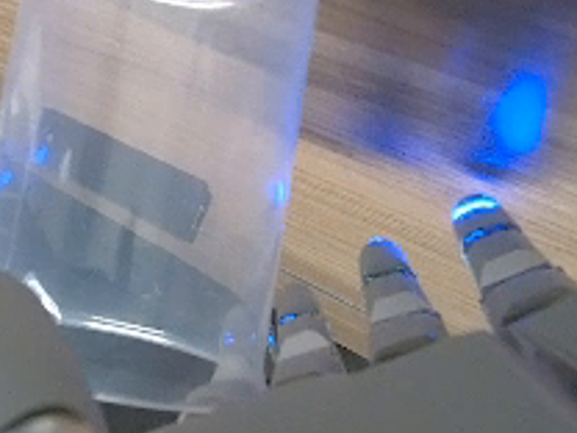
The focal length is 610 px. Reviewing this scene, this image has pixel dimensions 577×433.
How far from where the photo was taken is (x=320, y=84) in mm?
201

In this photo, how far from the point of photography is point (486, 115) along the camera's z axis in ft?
0.584

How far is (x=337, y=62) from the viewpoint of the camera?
0.607 ft

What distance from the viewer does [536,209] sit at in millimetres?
213

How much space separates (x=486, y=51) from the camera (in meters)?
0.154

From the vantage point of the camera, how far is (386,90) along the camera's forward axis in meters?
0.188

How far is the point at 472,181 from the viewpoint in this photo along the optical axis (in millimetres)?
215

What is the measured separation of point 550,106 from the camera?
0.163 metres
